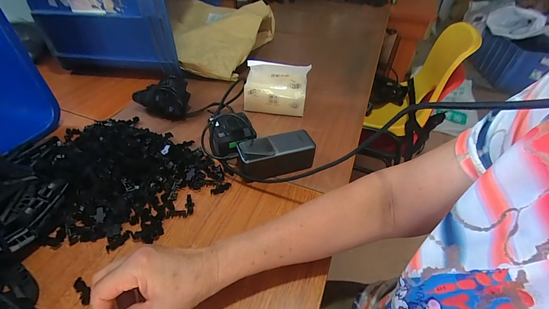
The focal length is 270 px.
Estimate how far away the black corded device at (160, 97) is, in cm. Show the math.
Edges: (131, 97), (190, 97)
True size ≈ 12.2 cm
Size in the image = 190 - 131 = 59 px
Distance from the camera = focal length · true size / size in the image = 270 · 12.2 / 59 = 55.8 cm
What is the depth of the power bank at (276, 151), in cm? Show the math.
Edges: (237, 163), (316, 147)
True size ≈ 13.9 cm
Size in the image = √((316 - 237)² + (163 - 147)²) = 81 px
Distance from the camera = focal length · true size / size in the image = 270 · 13.9 / 81 = 46.3 cm
